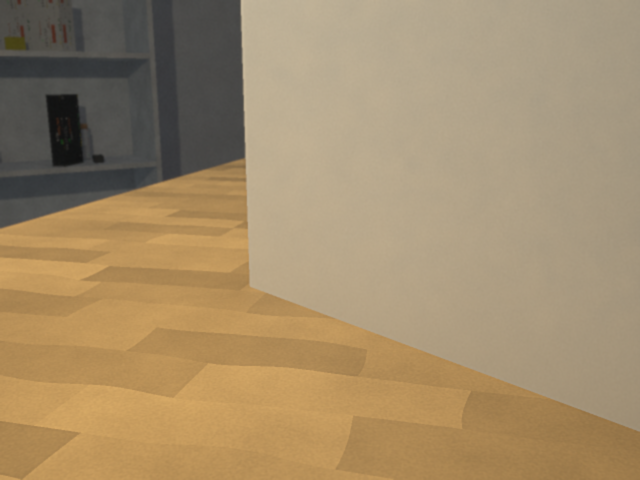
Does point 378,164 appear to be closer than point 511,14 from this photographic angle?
No

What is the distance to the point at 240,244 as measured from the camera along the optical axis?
0.320 metres

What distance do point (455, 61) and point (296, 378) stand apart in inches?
3.63

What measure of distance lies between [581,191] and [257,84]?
4.85 inches

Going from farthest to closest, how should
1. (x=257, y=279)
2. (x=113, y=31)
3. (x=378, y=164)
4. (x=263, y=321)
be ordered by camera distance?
(x=113, y=31), (x=257, y=279), (x=263, y=321), (x=378, y=164)

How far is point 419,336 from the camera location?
0.191m

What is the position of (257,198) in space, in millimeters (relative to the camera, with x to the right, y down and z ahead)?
(-23, -15, 240)

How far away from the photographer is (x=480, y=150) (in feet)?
0.542

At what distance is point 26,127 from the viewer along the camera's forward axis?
76.93 inches

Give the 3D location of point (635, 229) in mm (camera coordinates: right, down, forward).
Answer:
(67, -2, 139)

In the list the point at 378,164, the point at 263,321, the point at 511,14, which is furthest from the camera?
the point at 263,321

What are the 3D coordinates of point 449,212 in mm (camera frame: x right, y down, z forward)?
(35, -7, 175)

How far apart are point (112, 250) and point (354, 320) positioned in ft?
0.490

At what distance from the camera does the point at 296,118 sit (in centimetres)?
21.6

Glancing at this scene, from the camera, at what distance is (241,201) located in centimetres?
44.0

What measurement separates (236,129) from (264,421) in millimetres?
2486

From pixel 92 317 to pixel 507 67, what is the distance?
153 mm

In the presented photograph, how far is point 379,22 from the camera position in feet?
0.601

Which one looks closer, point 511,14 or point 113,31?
point 511,14

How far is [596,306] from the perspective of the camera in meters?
0.149

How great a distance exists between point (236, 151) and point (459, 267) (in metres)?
2.467

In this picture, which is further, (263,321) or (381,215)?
(263,321)

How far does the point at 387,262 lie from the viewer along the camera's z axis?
19.6cm
